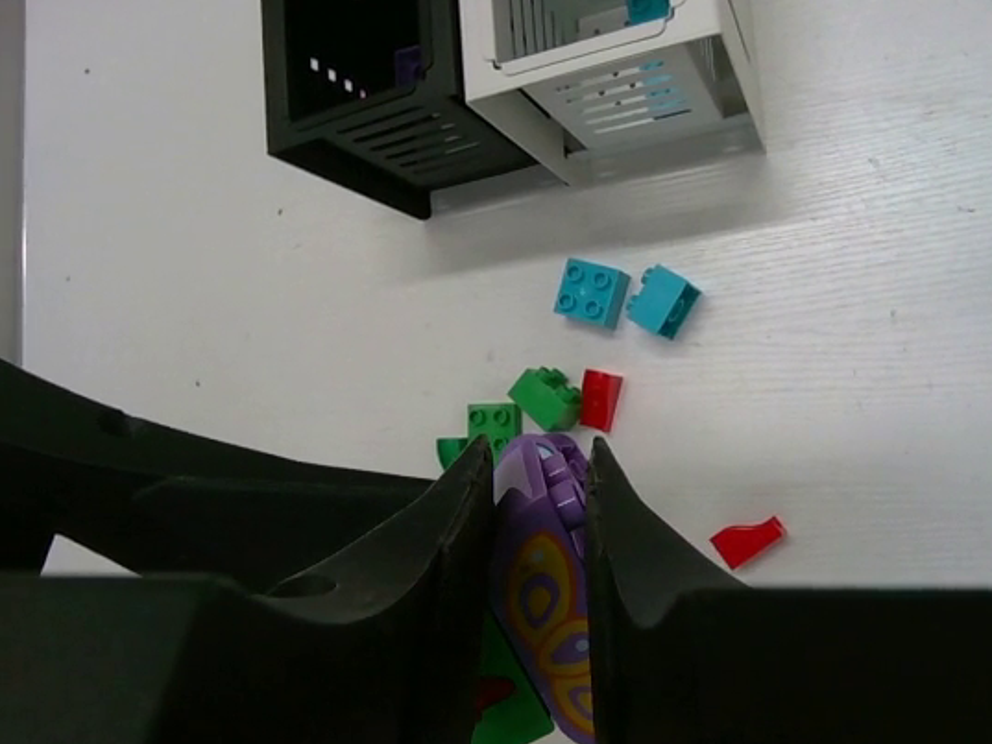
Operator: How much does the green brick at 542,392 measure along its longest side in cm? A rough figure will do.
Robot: 4 centimetres
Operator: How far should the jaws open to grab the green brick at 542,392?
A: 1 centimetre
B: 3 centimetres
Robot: B
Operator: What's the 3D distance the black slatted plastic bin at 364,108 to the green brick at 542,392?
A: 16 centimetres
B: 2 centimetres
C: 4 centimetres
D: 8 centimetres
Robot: A
